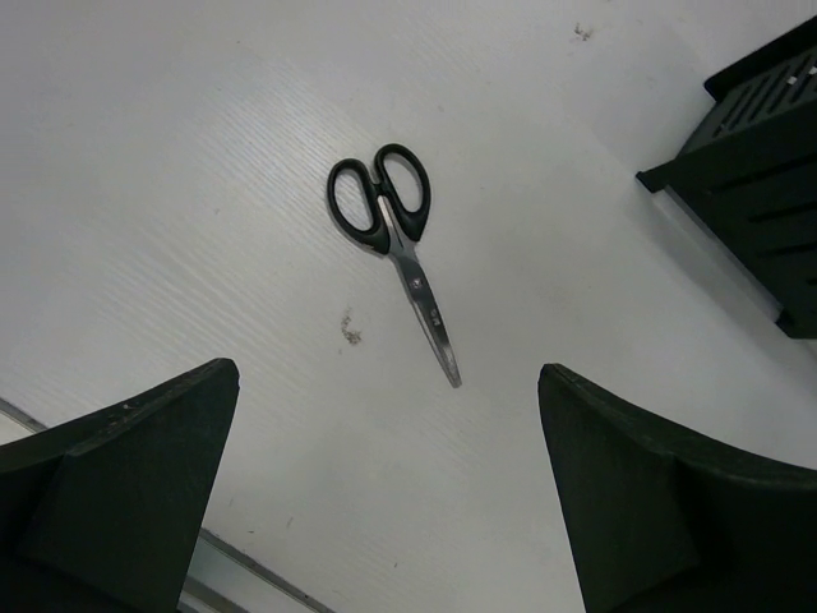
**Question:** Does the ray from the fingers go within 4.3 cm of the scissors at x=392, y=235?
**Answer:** no

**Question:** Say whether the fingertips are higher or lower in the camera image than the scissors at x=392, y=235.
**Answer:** lower

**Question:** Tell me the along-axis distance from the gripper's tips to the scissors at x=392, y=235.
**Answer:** 15.1 cm

